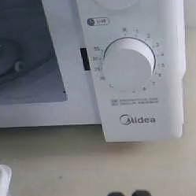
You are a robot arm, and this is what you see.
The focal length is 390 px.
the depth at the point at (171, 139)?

about 38.9 centimeters

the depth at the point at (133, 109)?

about 37.5 centimeters

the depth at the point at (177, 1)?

about 32.3 centimeters

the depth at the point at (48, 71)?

about 49.3 centimeters

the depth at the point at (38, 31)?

about 53.5 centimeters

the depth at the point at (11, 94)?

about 46.6 centimeters

